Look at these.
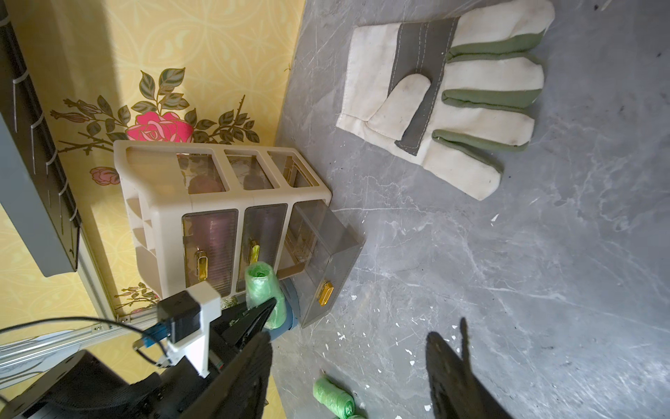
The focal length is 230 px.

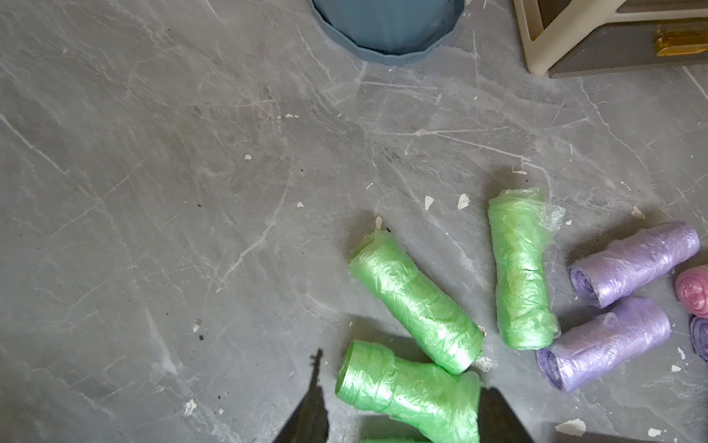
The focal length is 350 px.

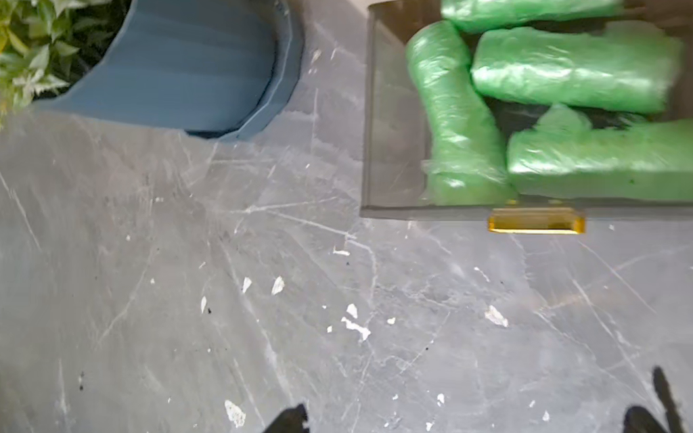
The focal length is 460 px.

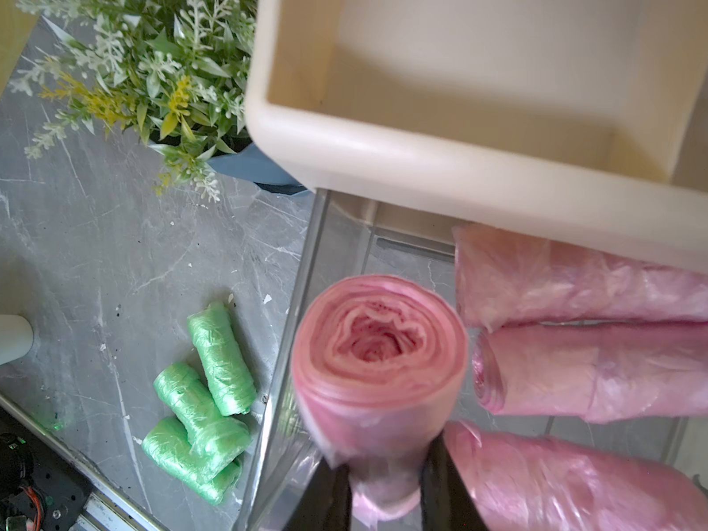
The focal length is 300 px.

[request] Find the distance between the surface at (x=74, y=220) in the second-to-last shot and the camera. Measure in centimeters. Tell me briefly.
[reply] The camera is 50.6 cm from the surface at (x=74, y=220) in the second-to-last shot.
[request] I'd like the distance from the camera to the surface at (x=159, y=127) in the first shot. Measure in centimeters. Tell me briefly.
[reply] About 47.9 cm.
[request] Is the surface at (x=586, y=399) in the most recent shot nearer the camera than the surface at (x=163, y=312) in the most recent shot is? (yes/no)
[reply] yes
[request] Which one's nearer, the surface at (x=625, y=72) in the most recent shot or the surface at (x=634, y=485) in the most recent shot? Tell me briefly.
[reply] Looks like the surface at (x=625, y=72) in the most recent shot.
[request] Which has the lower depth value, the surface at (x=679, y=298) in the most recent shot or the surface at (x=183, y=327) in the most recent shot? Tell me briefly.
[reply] Looks like the surface at (x=679, y=298) in the most recent shot.
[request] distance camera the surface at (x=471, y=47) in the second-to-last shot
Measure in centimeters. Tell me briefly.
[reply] Roughly 26.6 cm.
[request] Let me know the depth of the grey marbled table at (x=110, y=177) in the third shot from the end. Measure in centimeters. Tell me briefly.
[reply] About 26.3 cm.
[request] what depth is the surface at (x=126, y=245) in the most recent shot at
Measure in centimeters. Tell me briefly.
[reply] The depth is 37.9 cm.
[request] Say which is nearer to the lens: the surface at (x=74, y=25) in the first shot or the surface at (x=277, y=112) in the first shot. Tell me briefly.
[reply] The surface at (x=74, y=25) in the first shot is closer.
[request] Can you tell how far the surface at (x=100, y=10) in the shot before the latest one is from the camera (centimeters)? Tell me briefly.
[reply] 28.5 cm, roughly.
